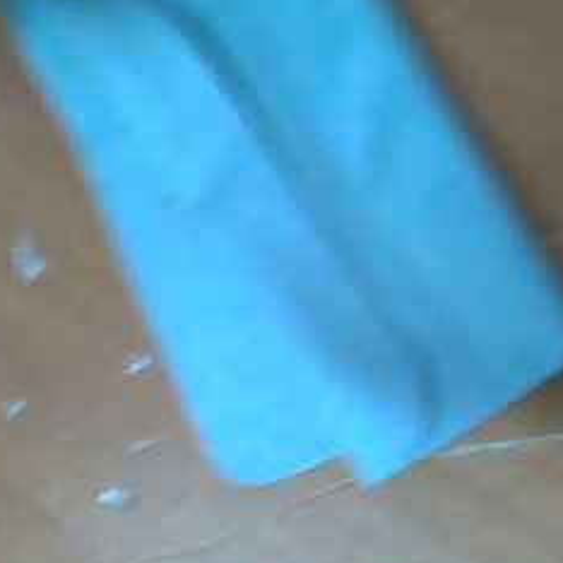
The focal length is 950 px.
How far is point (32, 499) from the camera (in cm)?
19.5
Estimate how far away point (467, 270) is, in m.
0.148
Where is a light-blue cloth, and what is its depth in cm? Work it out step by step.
Location: (347, 287)
Edges: (120, 256), (427, 62)
Size in pixels = √((427 - 120)² + (256 - 62)²) = 363 px
Actual size ≈ 6.4 cm
Depth = focal length × actual size / size in pixels = 950 × 6.4 / 363 = 16.7 cm
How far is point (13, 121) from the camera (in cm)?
19.1
